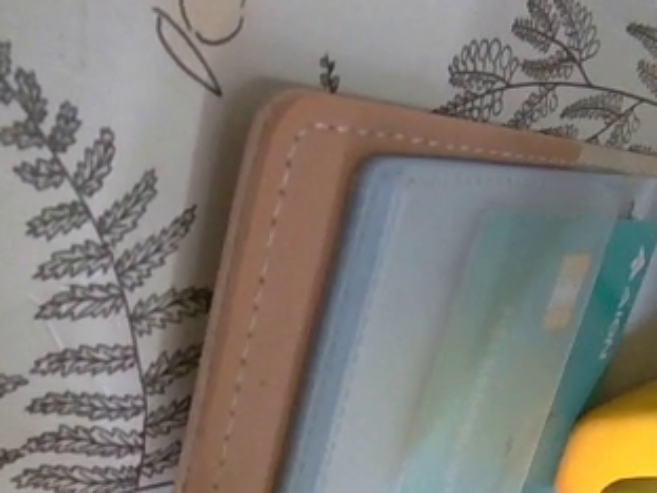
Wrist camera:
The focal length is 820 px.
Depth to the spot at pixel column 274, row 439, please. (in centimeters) It's roughly 8.8 cm from the lens.
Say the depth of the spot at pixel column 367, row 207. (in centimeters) Close to 8.5 cm.
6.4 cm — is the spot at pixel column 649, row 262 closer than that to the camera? no
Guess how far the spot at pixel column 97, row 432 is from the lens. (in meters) Around 0.081 m.
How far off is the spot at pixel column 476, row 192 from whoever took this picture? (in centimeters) 9.7 cm.
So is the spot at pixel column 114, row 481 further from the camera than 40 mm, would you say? yes
